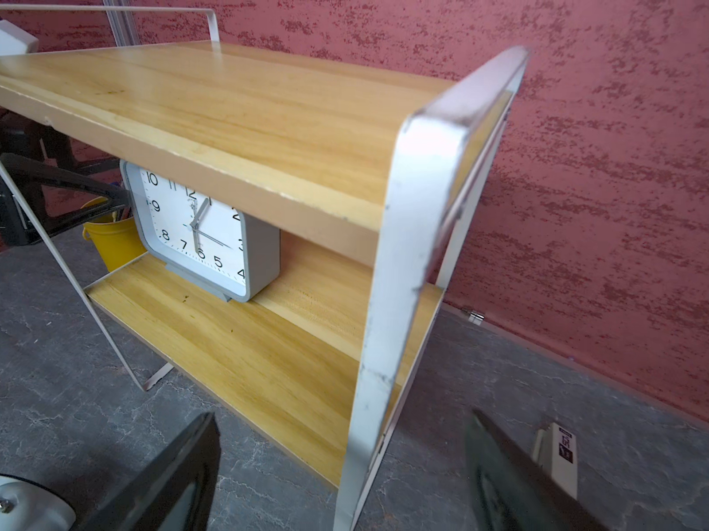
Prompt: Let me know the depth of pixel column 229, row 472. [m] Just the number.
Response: 0.316

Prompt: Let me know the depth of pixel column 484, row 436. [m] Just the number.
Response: 0.087

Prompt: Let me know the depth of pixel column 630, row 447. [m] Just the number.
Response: 0.389

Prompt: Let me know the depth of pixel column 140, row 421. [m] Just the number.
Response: 0.339

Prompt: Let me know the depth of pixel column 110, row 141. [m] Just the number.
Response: 0.112

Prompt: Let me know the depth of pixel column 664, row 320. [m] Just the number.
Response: 0.412

